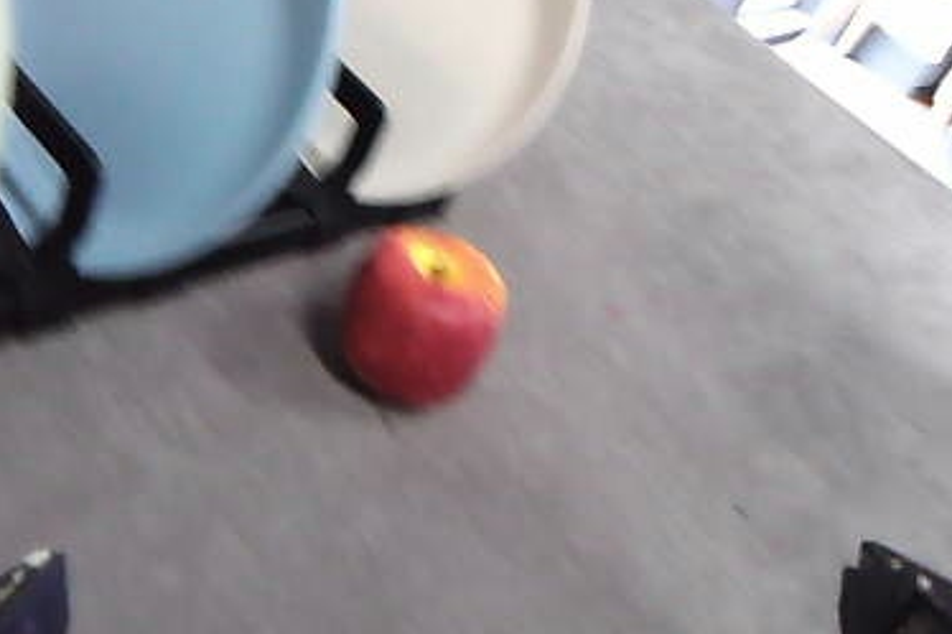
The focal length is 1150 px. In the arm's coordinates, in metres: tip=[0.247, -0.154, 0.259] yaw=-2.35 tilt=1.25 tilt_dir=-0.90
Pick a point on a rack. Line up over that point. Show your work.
Rack: pixel (14, 286)
Spot straight below the gripper: below the picture
Offset right in the picture ≈ -0.106 m
Offset up in the picture ≈ 0.279 m
Picture right, in the arm's axes = (cos(yaw), sin(yaw)) = (cos(-2.35), sin(-2.35)) = (-0.703, -0.711)
Picture up, in the arm's axes = (-sin(yaw), cos(yaw)) = (0.711, -0.703)
Move = offset right × picture right + offset up × picture up = -0.106 × (-0.703, -0.711) + 0.279 × (0.711, -0.703) = (0.273, -0.121) m
Target = tip + move = (0.247, -0.154) + (0.273, -0.121) = (0.520, -0.275) m
Length of the move = √(0.273² + (-0.121)²) = 0.299 m
Lined up before moving (within 0.02 m)? 0.299 ≥ 0.02, so no
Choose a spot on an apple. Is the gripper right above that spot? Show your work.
Apple: pixel (423, 317)
Spot straight below the gripper: below the picture
Offset right in the picture ≈ 0.051 m
Offset up in the picture ≈ 0.290 m
Picture right, in the arm's axes = (cos(yaw), sin(yaw)) = (cos(-2.35), sin(-2.35)) = (-0.703, -0.711)
Picture up, in the arm's axes = (-sin(yaw), cos(yaw)) = (0.711, -0.703)
Move = offset right × picture right + offset up × picture up = 0.051 × (-0.703, -0.711) + 0.290 × (0.711, -0.703) = (0.170, -0.240) m
Target = tip + move = (0.247, -0.154) + (0.170, -0.240) = (0.417, -0.394) m
Length of the move = √(0.170² + (-0.240)²) = 0.294 m
Lined up (within 0.02 m)? 0.294 ≥ 0.02, so no
